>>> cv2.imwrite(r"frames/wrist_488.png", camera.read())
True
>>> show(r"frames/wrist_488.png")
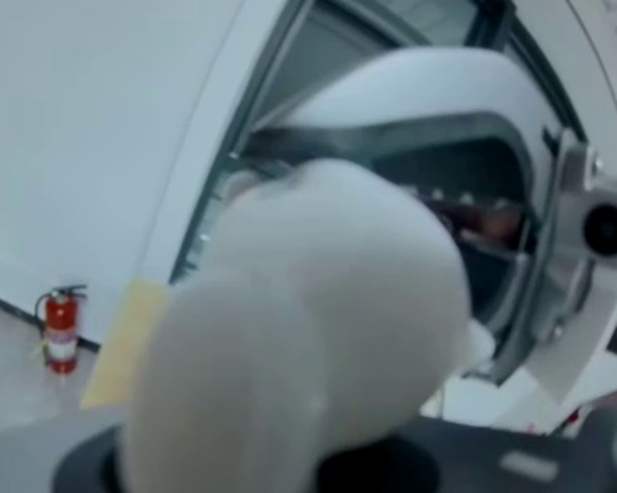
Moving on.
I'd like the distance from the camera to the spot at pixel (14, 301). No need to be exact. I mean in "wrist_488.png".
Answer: 69 cm
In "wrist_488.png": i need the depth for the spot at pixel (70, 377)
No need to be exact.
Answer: 74 cm
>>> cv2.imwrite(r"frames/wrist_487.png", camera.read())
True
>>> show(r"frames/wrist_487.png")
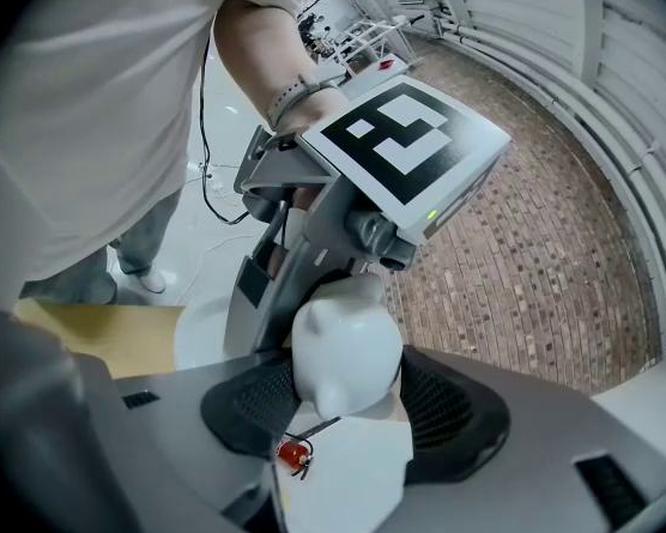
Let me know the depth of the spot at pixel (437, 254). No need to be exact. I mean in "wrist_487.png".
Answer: 118 cm
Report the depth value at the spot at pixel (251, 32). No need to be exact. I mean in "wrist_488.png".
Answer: 62 cm
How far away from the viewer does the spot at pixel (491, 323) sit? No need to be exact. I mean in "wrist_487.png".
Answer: 85 cm
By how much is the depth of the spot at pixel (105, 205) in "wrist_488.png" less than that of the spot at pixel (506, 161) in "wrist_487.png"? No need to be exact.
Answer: 19 cm
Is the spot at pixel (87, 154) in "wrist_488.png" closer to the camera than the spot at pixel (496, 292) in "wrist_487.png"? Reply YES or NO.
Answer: YES
